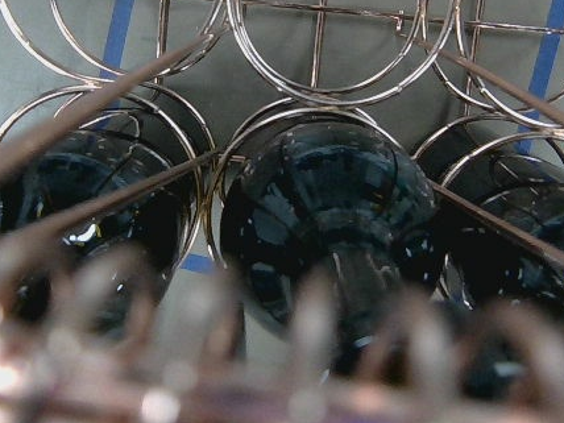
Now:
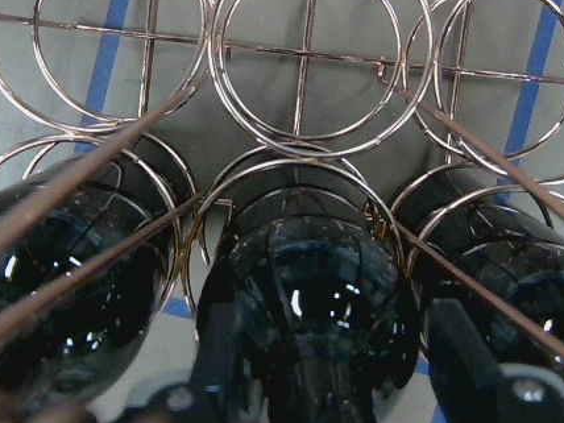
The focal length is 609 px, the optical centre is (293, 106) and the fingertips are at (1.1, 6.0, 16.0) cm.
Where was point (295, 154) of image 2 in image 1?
[315, 103]
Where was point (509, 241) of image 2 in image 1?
[531, 187]
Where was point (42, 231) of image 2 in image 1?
[65, 177]
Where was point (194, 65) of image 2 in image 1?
[212, 14]
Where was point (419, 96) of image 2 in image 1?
[441, 43]
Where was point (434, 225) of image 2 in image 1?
[455, 174]
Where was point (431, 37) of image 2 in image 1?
out of view
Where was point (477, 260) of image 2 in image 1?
[500, 206]
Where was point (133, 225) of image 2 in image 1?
[156, 171]
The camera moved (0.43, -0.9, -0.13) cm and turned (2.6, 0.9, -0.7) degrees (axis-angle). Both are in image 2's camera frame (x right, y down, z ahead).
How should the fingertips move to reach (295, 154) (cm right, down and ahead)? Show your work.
In image 1: (315, 103)
Lens distortion: small
With the camera's turn undone = (315, 103) rotated by (-2.6, -0.9, 0.7) degrees = (305, 131)
Disparity in y = 131 - 154 = -23 px
Pixels from centre = 131 - 106 = 25 px
Depth = (focal length * move down - pixels from centre * move ahead) / disparity = (609 * (-0.9) - 25 * (-0.13)) / (-23) = (-548.1 - (-3.25)) / (-23) = -544.85 / (-23) = 23.7 cm
Right of the camera = (x - centre x) * depth / focal length = (295 - 293) * 23.7 / 609 = 0.1 cm
Down from the camera = (y - centre y) * depth / focal length = (154 - 106) * 23.7 / 609 = 1.9 cm
From the fingertips = (right, down, depth) - fingertips = (0.1, 1.9, 23.7) - (1.1, 6.0, 16.0) = (-1.0, -4.1, 7.7) cm
Between the fingers? no
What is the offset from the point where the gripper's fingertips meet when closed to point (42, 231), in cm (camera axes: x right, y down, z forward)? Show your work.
In image 1: (65, 177)
Lens distortion: small
With the camera's turn undone = (65, 177) rotated by (-2.6, -0.9, 0.7) degrees = (52, 203)
Disparity in y = 203 - 231 = -28 px
Pixels from centre = 203 - 106 = 97 px
Depth = (focal length * move down - pixels from centre * move ahead) / disparity = (609 * (-0.9) - 97 * (-0.13)) / (-28) = (-548.1 - (-12.61)) / (-28) = -535.49 / (-28) = 19.1 cm
Right of the camera = (x - centre x) * depth / focal length = (42 - 293) * 19.1 / 609 = -7.9 cm
Down from the camera = (y - centre y) * depth / focal length = (231 - 106) * 19.1 / 609 = 3.9 cm
From the fingertips = (right, down, depth) - fingertips = (-7.9, 3.9, 19.1) - (1.1, 6.0, 16.0) = (-9.0, -2.1, 3.1) cm
Between the fingers? no
